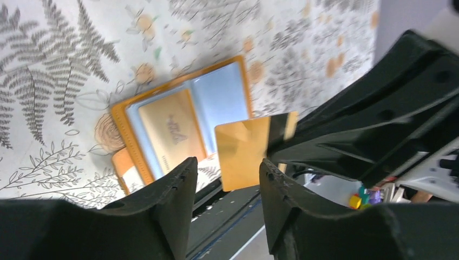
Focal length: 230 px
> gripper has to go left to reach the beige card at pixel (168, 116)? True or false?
True
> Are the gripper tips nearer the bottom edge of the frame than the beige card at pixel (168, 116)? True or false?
True
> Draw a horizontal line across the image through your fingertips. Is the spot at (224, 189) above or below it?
Below
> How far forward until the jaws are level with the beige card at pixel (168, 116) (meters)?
0.075 m
